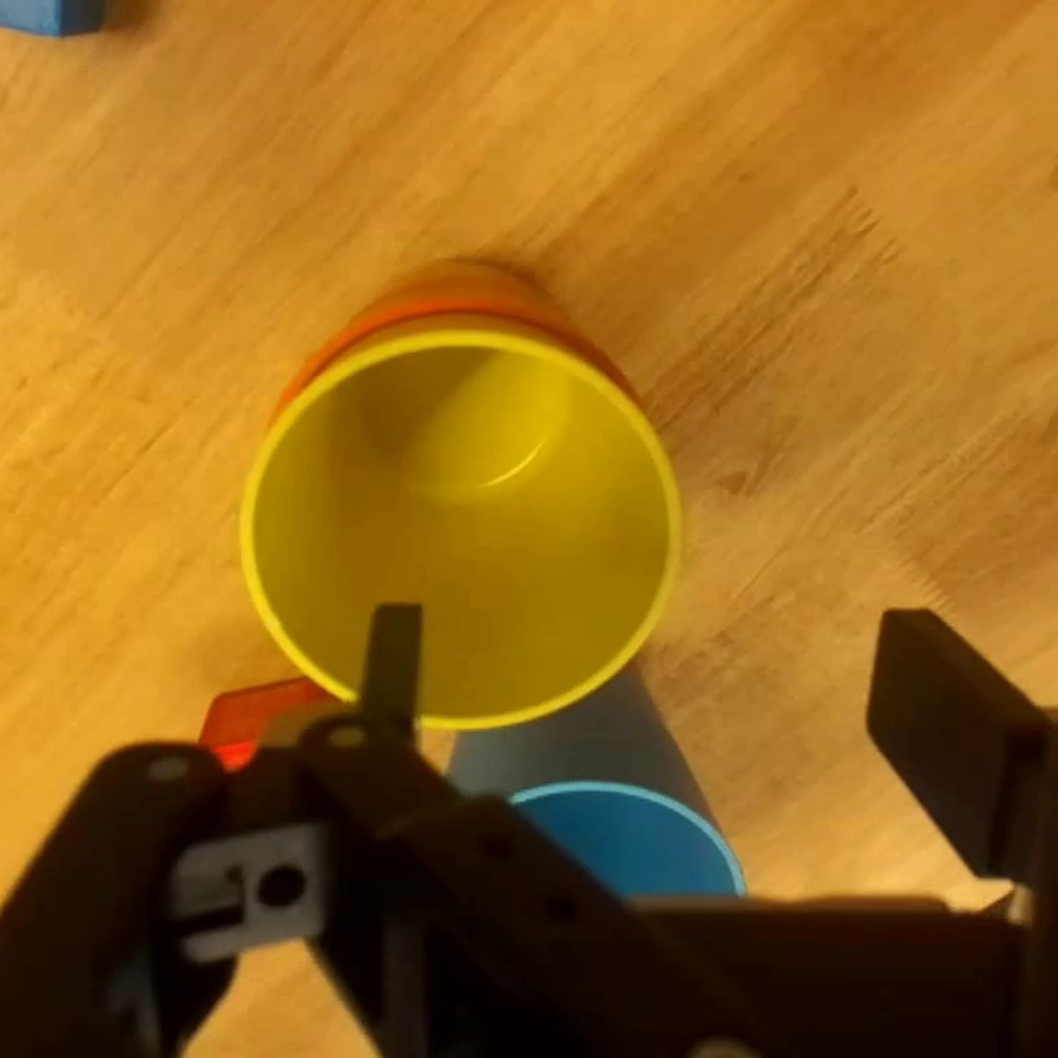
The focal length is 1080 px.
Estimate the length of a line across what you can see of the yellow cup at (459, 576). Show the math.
Real span ~ 8.0 cm
Edges: (459, 312), (459, 728)
Span in the image = 728 - 312 = 416 px
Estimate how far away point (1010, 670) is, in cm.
32.3
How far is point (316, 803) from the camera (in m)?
0.114
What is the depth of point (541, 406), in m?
0.276
